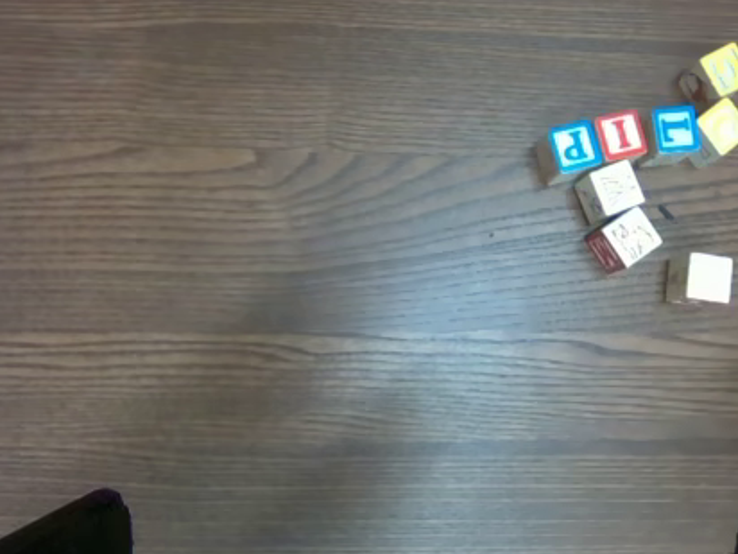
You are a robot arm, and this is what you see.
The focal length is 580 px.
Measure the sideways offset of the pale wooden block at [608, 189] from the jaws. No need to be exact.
About 12cm right, I think.
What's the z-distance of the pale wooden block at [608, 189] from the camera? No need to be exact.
Looks like 38cm.
